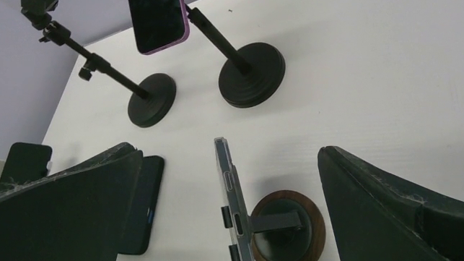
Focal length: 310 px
Going 20 cm along the direction the fingers point: short of the black phone at (139,224) still? Write 1 for yes and 0 for no.

0

Left or right: which way must the jaws travel to line up with the black phone at (139,224)?

left

